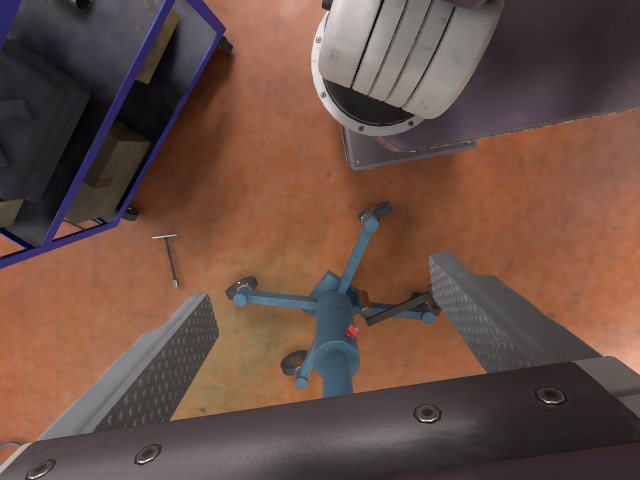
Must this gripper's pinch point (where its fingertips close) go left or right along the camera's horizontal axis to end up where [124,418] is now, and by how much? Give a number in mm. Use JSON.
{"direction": "left", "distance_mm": 57}

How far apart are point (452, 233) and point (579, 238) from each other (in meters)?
0.49

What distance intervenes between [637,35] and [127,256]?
158.5 cm

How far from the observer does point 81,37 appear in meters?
0.86

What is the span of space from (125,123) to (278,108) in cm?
52.2

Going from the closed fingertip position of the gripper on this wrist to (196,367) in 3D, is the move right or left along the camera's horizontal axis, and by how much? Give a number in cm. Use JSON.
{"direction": "left", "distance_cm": 5.4}

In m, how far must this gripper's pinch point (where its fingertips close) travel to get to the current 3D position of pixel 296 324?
1.39

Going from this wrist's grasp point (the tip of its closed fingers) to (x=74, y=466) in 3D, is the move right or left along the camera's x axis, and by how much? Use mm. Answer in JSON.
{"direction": "left", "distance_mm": 45}

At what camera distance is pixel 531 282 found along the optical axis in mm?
1466

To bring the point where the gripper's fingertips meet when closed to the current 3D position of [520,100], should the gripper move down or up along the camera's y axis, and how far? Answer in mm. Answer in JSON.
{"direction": "up", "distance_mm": 174}

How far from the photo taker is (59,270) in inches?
58.84

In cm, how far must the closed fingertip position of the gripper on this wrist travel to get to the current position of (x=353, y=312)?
112.7

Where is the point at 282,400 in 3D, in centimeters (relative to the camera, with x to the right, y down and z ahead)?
(-16.7, 71.6, 162.2)

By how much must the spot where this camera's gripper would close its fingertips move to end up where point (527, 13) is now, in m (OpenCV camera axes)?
(0.205, -0.252, 0.176)

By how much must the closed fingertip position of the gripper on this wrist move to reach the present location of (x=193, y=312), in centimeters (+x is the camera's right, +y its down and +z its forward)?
(-5.7, 0.4, -2.0)

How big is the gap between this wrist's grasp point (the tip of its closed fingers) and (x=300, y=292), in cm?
132.9

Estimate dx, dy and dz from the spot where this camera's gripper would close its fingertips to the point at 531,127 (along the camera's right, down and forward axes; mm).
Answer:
(224, -148, 202)

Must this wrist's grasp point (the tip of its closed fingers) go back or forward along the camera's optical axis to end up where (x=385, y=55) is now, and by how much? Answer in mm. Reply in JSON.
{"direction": "forward", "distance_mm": 55}

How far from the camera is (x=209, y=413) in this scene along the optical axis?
64.82 inches

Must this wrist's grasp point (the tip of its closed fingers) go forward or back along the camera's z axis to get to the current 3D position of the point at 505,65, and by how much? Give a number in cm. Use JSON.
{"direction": "forward", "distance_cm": 18.7}
